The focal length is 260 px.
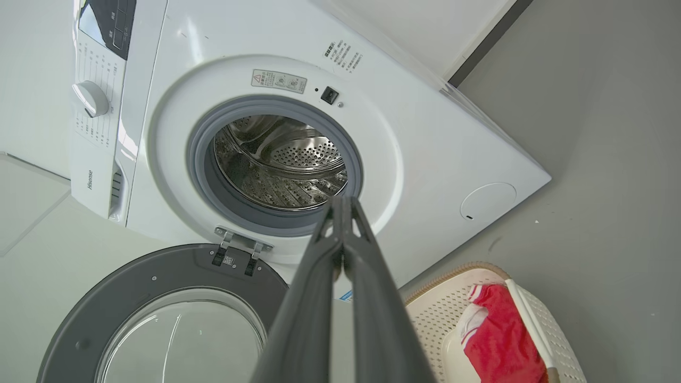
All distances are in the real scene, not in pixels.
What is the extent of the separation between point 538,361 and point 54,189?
1.674m

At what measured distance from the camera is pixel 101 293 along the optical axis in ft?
1.532

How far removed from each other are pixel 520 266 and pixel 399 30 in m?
0.773

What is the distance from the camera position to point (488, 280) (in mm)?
459

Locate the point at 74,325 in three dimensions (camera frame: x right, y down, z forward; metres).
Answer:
(-0.456, 0.234, 0.435)

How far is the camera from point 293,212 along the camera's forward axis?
677 mm

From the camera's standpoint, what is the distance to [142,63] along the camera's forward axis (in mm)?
372

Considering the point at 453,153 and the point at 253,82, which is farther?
the point at 453,153

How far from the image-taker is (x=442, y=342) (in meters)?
0.586

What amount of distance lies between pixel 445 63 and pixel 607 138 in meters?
0.579

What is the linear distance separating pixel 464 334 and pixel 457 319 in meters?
0.100

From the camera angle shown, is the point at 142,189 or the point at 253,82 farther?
the point at 142,189

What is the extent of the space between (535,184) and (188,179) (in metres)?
0.697

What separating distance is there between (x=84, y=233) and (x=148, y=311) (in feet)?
2.621

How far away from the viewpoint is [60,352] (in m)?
0.413

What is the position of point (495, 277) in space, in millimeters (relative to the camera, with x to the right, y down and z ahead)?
(262, 145, 433)

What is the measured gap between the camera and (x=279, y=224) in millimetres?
639

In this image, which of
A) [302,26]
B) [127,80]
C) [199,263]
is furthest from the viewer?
[199,263]

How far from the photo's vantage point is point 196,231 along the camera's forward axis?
1.981 feet

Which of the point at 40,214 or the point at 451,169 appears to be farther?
the point at 40,214

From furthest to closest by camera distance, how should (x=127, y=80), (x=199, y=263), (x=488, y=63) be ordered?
(x=488, y=63)
(x=199, y=263)
(x=127, y=80)

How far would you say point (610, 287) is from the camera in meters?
0.391

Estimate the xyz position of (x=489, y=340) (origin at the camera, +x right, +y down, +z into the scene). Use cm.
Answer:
(24.7, 24.4, 41.8)
